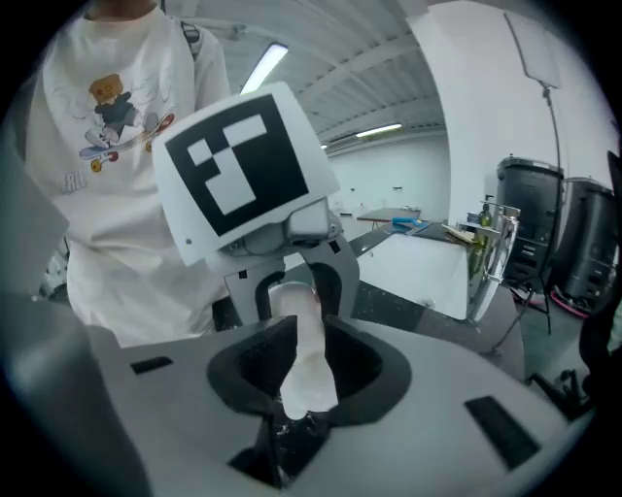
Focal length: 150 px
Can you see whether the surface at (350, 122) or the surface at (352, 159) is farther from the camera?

Of the surface at (350, 122) and the surface at (352, 159), the one sitting further away is the surface at (352, 159).

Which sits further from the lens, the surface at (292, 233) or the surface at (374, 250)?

Comparing how far the surface at (374, 250) and the surface at (292, 233) are from the camera, the farther is the surface at (374, 250).

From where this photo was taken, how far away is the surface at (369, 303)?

The surface at (369, 303) is at a depth of 9.7 in.

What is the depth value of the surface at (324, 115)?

In this image, the depth of the surface at (324, 115) is roughly 117.7 in.

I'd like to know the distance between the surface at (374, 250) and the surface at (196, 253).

The real-world distance between the surface at (374, 250) and the surface at (196, 253) is approximately 18.9 in.

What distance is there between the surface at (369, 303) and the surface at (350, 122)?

A string stretched from the surface at (369, 303) to the surface at (350, 122) would measure 175.9 in.

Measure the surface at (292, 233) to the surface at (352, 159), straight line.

The real-world distance between the surface at (292, 233) and the surface at (352, 159) is approximately 220.2 in.

